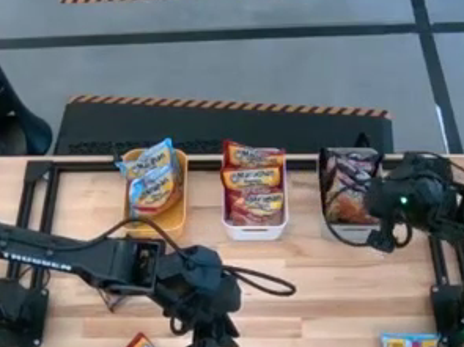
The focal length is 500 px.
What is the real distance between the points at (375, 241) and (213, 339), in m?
0.352
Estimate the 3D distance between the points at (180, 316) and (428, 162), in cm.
50.1
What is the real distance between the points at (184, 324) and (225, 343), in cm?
7.7
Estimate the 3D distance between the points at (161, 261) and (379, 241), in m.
0.409
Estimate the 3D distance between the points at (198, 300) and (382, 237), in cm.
36.0
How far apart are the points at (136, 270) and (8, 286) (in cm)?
33.7
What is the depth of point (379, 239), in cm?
89.1
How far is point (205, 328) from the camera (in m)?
0.778
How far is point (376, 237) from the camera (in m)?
0.889
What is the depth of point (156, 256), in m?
0.709
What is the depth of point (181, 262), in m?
0.665
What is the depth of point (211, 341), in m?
0.732
